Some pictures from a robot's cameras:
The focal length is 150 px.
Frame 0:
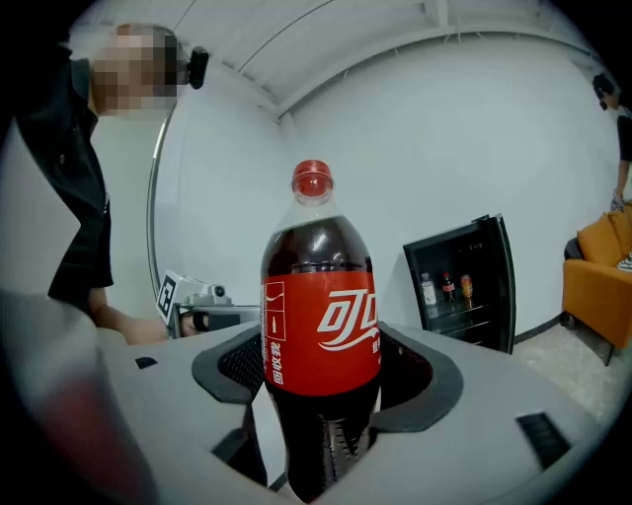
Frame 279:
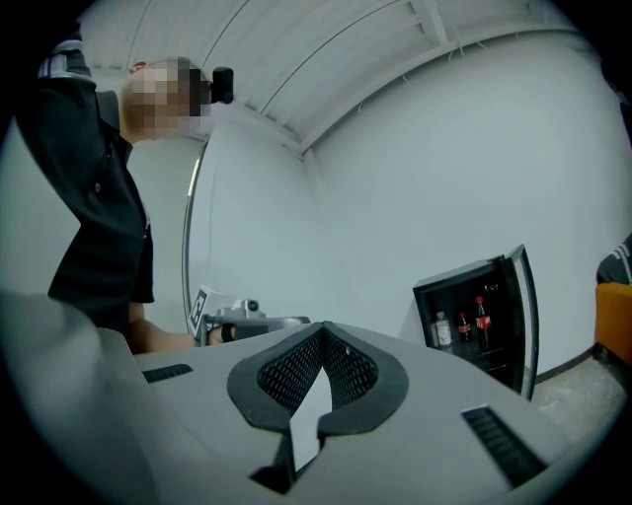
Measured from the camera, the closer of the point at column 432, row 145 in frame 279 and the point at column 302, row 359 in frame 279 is the point at column 302, row 359 in frame 279.
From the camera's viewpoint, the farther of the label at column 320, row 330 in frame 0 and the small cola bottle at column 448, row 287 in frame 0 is the small cola bottle.
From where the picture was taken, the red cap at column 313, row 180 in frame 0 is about 104 millimetres away.
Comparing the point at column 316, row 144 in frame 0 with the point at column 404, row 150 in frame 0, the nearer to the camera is the point at column 404, row 150 in frame 0.
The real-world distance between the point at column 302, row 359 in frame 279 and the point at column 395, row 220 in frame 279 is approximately 1100 millimetres.
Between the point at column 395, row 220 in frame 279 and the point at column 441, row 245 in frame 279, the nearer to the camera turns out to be the point at column 441, row 245 in frame 279.
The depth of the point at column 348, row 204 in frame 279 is 1239 millimetres.
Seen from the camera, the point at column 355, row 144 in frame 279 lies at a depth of 1234 millimetres.
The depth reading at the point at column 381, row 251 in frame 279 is 1030 millimetres.
